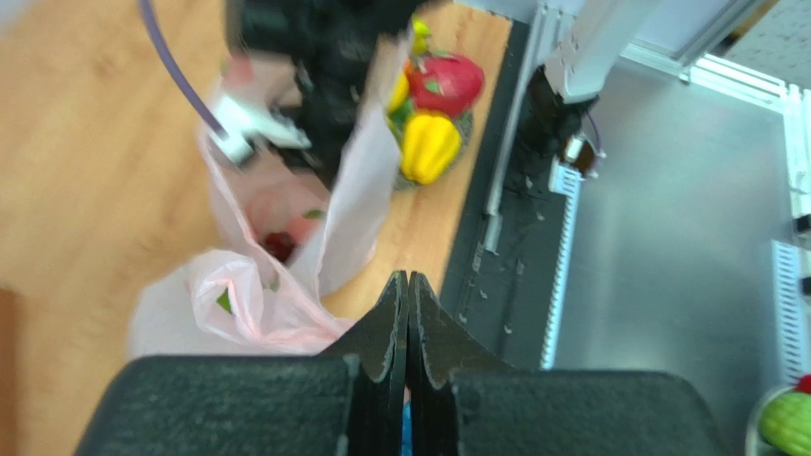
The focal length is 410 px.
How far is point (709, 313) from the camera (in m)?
0.596
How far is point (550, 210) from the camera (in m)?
0.608
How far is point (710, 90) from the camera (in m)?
0.756
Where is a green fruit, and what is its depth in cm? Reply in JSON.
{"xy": [787, 412], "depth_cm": 51.7}
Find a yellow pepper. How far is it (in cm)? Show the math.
Pixel: (432, 138)
Edge pixels: (429, 183), (433, 111)
Size in pixels = √((433 - 429)² + (183 - 111)²) = 72 px
Actual size ≈ 9.3 cm
Distance = focal length · actual size / size in pixels = 410 · 9.3 / 72 = 53.0 cm
